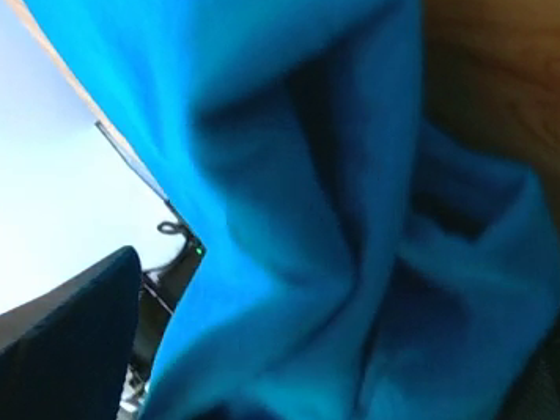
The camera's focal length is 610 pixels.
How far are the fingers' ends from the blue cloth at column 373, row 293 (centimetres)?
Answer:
6.5 centimetres.
